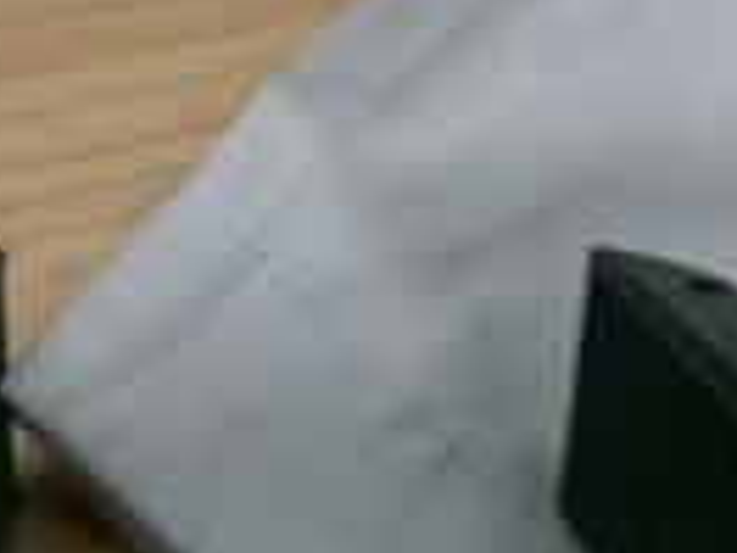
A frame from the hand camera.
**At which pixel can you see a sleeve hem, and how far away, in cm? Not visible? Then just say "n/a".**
[332, 365], 10.5cm

